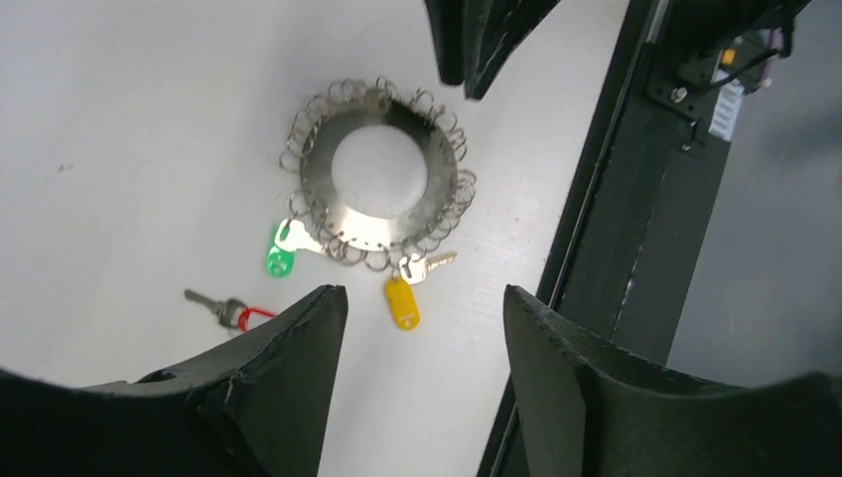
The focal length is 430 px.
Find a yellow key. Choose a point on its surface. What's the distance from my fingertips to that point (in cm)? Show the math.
Where the fingertips would meet: at (422, 295), depth: about 14.9 cm
Yellow key: at (398, 292), depth: about 37.8 cm
Ahead = object depth - fingertip depth = 37.8 - 14.9 = 22.9 cm
Right of the fingertips: about -2.3 cm
Down from the fingertips: about 2.6 cm
Distance = sqrt(ahead^2 + right^2 + down^2) = sqrt(22.9^2 + (-2.3)^2 + 2.6^2) = 23.2 cm
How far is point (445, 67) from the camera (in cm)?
22.1
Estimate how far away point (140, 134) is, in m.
0.351
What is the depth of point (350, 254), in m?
0.377
